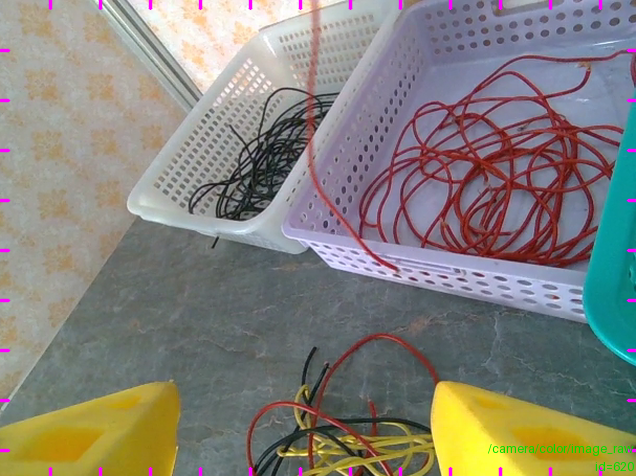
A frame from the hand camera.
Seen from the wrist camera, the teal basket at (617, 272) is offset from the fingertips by 15.1 cm right.
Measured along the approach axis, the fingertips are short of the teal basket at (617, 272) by 10.2 cm.
